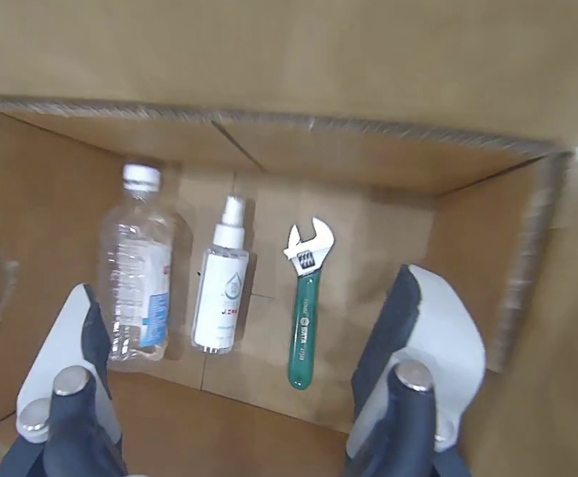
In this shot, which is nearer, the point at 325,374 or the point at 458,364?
the point at 458,364

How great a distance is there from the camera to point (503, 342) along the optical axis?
15.5 cm

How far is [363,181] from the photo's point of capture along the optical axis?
27.8 cm

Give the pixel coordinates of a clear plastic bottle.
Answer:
(137,272)

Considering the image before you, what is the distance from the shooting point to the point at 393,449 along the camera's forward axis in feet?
0.223

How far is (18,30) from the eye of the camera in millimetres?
139

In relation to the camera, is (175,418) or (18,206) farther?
(175,418)

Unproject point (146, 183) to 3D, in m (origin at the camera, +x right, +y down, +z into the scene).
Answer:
(-0.125, -0.047, 0.288)

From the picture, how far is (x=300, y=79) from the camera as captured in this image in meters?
0.140

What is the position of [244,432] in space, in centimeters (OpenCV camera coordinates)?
(-4.0, 16.8, 27.7)

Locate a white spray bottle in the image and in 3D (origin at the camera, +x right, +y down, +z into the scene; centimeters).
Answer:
(224, 280), at (-5.8, 3.7, 28.7)

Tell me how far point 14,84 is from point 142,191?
0.414ft

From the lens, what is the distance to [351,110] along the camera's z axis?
0.489ft

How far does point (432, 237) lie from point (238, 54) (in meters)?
0.218

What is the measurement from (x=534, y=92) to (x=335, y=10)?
7.1 cm

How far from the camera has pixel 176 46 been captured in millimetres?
136

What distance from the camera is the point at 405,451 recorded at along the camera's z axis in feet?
0.221

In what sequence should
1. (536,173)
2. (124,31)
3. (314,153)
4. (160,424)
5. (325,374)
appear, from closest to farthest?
(124,31)
(536,173)
(314,153)
(160,424)
(325,374)

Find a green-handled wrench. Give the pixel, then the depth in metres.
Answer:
[304,303], 0.302 metres

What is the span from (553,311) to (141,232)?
10.72 inches
